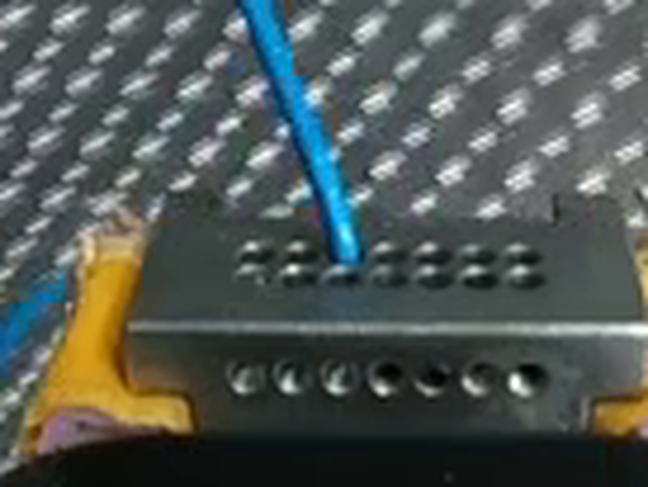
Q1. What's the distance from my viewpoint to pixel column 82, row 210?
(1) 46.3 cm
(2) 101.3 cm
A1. (1)

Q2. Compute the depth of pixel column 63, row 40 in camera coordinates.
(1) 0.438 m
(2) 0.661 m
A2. (1)

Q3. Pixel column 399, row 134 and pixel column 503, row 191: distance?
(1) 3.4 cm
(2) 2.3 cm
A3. (1)

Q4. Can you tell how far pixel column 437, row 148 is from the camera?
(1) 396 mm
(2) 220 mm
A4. (1)

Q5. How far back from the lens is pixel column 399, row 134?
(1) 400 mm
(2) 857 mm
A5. (1)

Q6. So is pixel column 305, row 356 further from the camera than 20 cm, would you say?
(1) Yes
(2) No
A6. (2)

